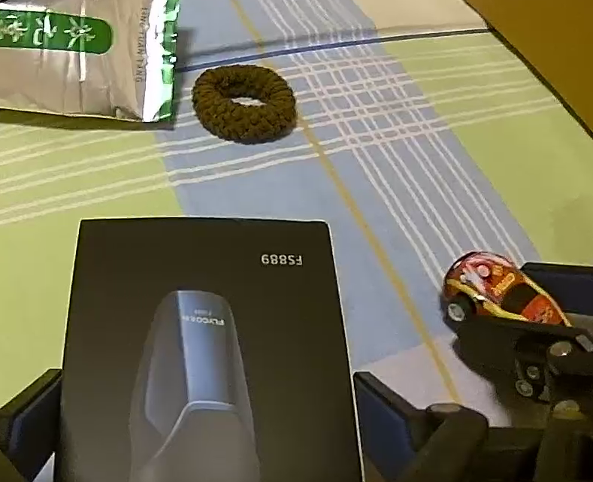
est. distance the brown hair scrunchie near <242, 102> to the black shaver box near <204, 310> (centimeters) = 14.5
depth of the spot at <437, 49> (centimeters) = 31.7
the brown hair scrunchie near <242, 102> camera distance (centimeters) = 26.3
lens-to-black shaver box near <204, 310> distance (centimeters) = 14.6
